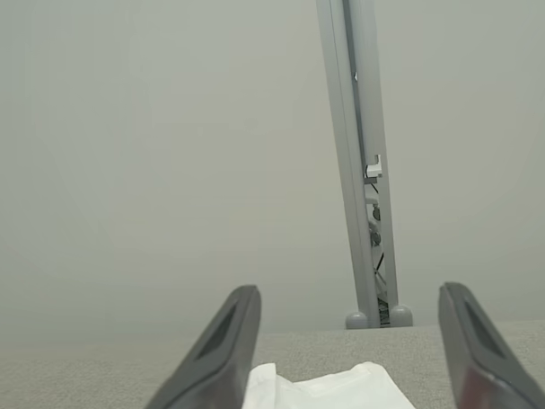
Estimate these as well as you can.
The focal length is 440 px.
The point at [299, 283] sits 72.5 centimetres from the camera.
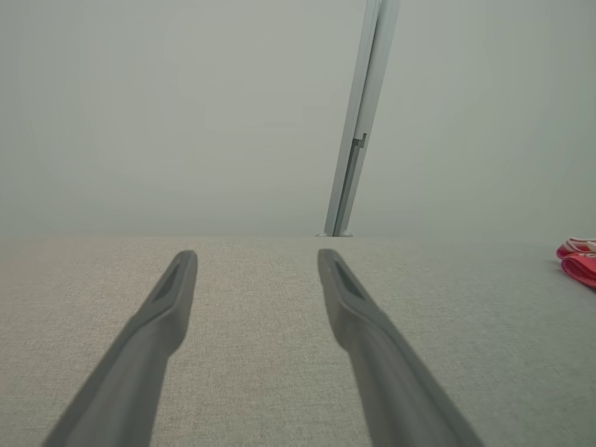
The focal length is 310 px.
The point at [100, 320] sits 26.4 centimetres from the camera.
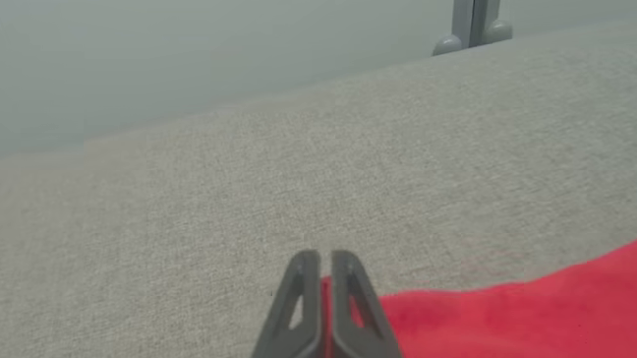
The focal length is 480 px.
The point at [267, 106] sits 31.7 centimetres from the camera.
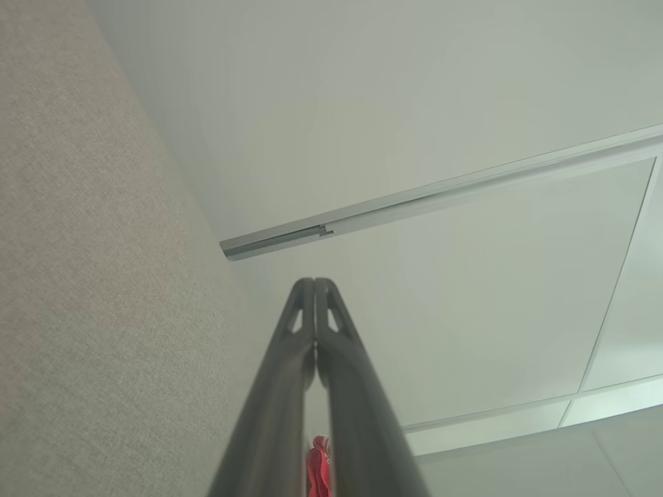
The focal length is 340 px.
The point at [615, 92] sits 53.2 centimetres from the camera.
